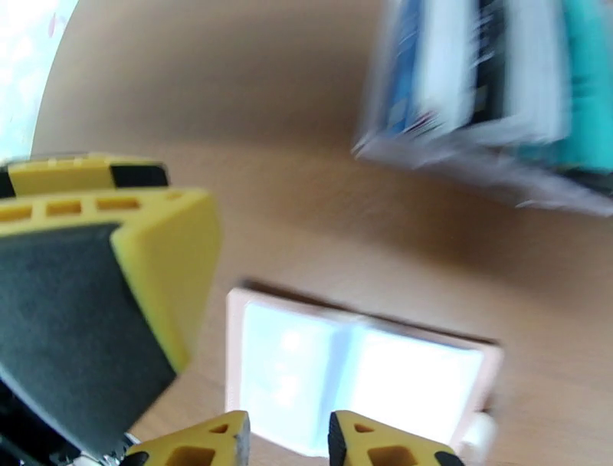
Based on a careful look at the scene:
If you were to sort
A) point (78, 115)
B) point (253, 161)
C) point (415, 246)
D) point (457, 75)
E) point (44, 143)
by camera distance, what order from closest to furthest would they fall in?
point (457, 75)
point (415, 246)
point (253, 161)
point (78, 115)
point (44, 143)

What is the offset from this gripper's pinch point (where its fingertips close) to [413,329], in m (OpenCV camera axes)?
(0.057, -0.008, 0.071)

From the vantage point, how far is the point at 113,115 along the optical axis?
0.238 m

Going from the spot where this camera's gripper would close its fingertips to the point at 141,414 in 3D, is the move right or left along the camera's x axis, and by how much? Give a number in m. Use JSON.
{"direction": "left", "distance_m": 0.039}

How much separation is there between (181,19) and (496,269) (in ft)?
0.946

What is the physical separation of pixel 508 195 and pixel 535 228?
0.022m

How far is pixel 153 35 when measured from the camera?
8.32 inches

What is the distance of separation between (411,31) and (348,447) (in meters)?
0.141

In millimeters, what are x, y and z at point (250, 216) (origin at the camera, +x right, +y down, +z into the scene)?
(-31, -21, 191)

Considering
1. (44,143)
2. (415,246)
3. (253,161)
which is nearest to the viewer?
(415,246)

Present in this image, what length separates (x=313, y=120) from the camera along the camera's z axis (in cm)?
16.8

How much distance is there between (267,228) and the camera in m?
0.187

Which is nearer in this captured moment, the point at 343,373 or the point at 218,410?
the point at 343,373

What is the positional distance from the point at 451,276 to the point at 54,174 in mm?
174

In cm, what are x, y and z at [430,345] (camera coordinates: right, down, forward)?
(6.7, 4.9, 15.5)

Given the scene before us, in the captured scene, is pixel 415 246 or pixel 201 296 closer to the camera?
pixel 201 296

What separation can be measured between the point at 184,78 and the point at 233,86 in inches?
1.99

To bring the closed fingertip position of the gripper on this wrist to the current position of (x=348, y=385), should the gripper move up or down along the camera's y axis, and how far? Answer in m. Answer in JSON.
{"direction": "down", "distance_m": 0.028}

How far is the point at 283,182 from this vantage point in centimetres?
18.0

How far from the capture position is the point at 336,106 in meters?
0.161

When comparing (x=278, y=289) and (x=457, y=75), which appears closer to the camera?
(x=457, y=75)

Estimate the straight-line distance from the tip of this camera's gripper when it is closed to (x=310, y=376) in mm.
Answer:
96

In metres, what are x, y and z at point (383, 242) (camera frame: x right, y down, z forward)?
(0.041, -0.005, 0.162)

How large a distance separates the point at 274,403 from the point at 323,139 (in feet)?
0.541

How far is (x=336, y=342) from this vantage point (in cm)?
17.4

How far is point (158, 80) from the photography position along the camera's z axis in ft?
0.694

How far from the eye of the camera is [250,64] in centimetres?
17.8
